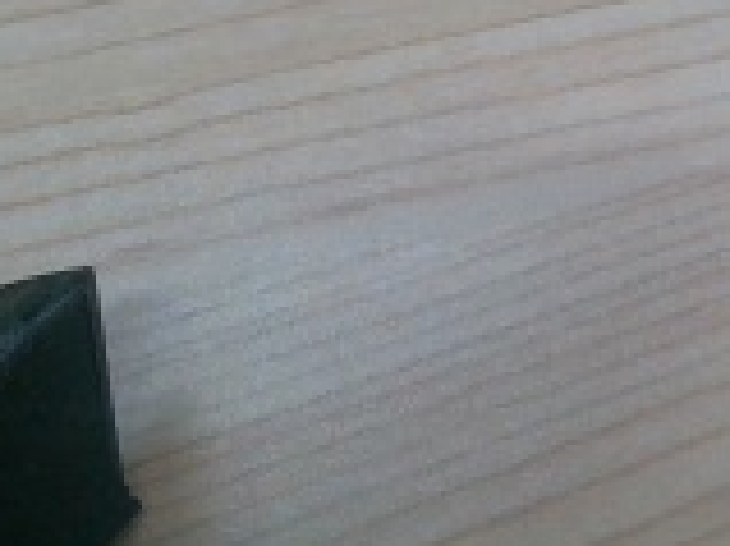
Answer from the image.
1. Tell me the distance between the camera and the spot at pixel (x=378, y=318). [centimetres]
10.6cm
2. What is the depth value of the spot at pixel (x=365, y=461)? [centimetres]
10.0cm
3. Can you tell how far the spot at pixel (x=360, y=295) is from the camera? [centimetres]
10.8cm
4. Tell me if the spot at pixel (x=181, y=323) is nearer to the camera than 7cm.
no
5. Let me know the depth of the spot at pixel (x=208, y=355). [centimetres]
10.7cm
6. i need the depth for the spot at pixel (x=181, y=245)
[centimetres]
11.3cm
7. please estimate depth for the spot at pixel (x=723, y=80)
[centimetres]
11.4cm
